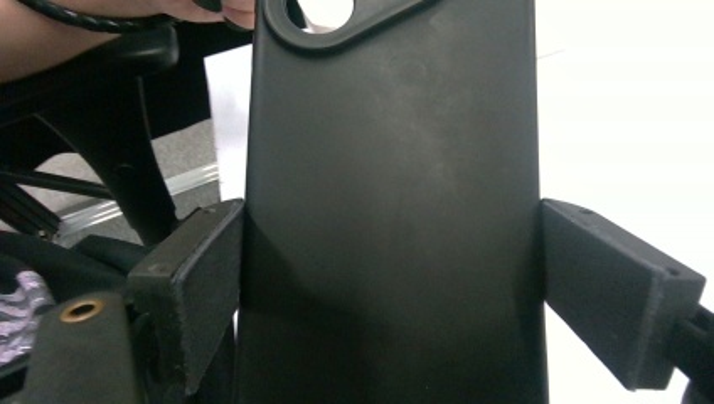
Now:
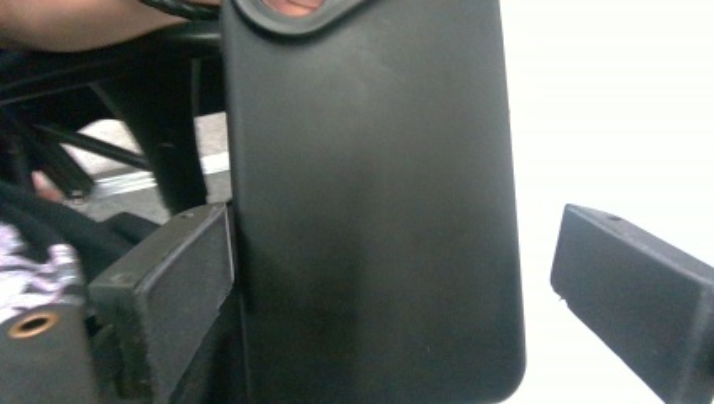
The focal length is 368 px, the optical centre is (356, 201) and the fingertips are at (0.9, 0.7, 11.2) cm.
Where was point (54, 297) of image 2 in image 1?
[28, 320]
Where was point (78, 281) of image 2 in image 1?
[51, 303]
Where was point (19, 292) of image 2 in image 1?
out of view
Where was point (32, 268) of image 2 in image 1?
[2, 299]
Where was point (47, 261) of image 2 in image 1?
[17, 289]
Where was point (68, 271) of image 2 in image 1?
[37, 294]
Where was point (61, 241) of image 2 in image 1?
[28, 268]
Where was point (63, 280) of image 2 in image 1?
[35, 303]
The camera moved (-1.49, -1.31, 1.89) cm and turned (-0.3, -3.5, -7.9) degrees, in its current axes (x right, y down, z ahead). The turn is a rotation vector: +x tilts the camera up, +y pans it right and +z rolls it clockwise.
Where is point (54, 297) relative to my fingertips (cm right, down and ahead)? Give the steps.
Match in image 1: (28, 320)
Lens distortion: small
With the camera's turn undone = (28, 320) rotated by (0.3, 3.5, 7.9) degrees = (55, 270)
Shift in y = 270 - 297 = -27 px
Pixels from centre = 270 - 201 = 69 px
Depth = (focal length * move down - pixels from centre * move ahead) / shift = (368 * (-1.31) - 69 * 1.89) / (-27) = (-482.08 - 130.41) / (-27) = -612.49 / (-27) = 22.7 cm
Right of the camera: about -18.9 cm
Down from the camera: about 6.0 cm
Offset = (right, down, depth) - fingertips = (-18.9, 6.0, 22.7) - (0.9, 0.7, 11.2) = (-19.8, 5.3, 11.5) cm
Between the fingers? no
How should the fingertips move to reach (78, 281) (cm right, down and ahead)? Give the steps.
Match in image 1: (51, 303)
Lens distortion: small
With the camera's turn undone = (51, 303) rotated by (0.3, 3.5, 7.9) degrees = (77, 257)
Shift in y = 257 - 281 = -24 px
Pixels from centre = 257 - 201 = 56 px
Depth = (focal length * move down - pixels from centre * move ahead) / shift = (368 * (-1.31) - 56 * 1.89) / (-24) = (-482.08 - 105.84) / (-24) = -587.92 / (-24) = 24.5 cm
Right of the camera: about -18.8 cm
Down from the camera: about 5.4 cm
Offset = (right, down, depth) - fingertips = (-18.8, 5.4, 24.5) - (0.9, 0.7, 11.2) = (-19.7, 4.7, 13.3) cm
Between the fingers? no
